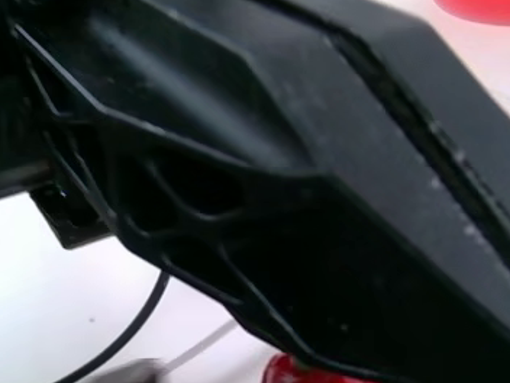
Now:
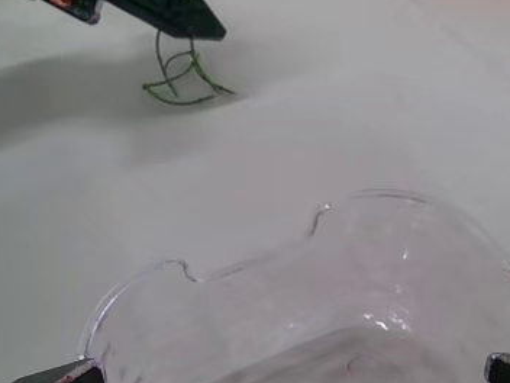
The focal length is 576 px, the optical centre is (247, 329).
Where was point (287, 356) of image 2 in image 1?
out of view
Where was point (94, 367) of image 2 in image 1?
on the gripper
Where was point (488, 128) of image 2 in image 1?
out of view
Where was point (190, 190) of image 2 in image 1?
out of view
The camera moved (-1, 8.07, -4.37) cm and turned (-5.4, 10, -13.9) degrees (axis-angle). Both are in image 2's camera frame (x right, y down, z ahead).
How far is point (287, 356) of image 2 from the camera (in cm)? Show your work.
In image 1: out of view, so can't triangulate
Depth by eye ≈ 25.9 cm
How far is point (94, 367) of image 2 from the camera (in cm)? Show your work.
In image 1: it moves with the camera, so can't triangulate
Depth by eye ≈ 9.8 cm
